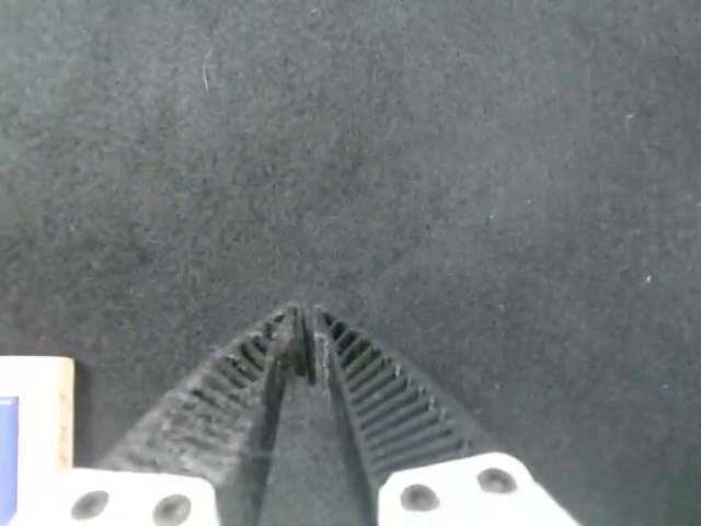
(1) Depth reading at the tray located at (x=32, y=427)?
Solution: 136 millimeters
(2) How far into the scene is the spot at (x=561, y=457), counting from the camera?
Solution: 141 millimeters
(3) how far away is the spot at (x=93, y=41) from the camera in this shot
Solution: 147 millimeters
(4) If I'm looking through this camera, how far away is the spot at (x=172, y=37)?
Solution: 146 millimeters
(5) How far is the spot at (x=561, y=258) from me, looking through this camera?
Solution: 143 millimeters
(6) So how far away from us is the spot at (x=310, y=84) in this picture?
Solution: 146 millimeters
